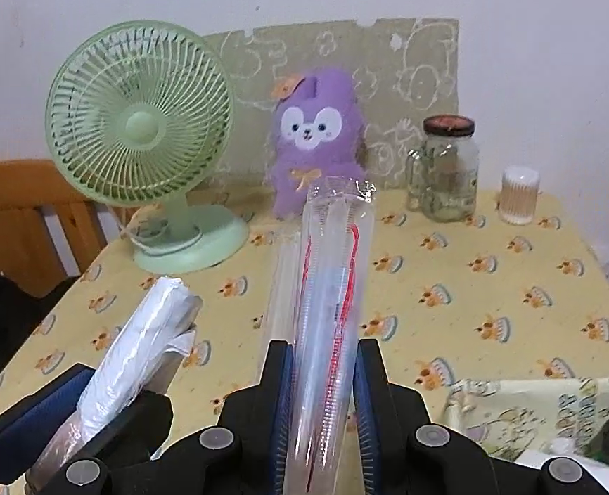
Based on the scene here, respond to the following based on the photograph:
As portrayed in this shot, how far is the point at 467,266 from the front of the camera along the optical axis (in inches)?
19.74

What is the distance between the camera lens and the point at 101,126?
41.5cm

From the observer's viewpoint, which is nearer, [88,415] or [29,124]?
[88,415]

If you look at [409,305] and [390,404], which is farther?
[409,305]

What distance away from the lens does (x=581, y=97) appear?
22.44 inches

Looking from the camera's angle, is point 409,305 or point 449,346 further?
point 409,305

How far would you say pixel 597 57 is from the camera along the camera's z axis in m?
0.529

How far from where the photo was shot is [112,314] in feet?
1.622

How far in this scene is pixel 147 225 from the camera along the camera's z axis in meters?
0.620

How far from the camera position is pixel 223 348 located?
1.416ft

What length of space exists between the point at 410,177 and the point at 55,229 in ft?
2.486

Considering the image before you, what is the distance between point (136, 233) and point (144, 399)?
1.988 feet

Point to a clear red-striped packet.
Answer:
(329, 310)

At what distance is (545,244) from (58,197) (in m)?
0.884

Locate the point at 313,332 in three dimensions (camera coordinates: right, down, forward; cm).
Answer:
(0.2, 2.3, 11.6)

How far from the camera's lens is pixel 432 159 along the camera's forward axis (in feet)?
1.852

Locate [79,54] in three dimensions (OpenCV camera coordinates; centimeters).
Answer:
(-23.3, -19.8, 37.3)

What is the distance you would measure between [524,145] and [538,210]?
0.116 metres
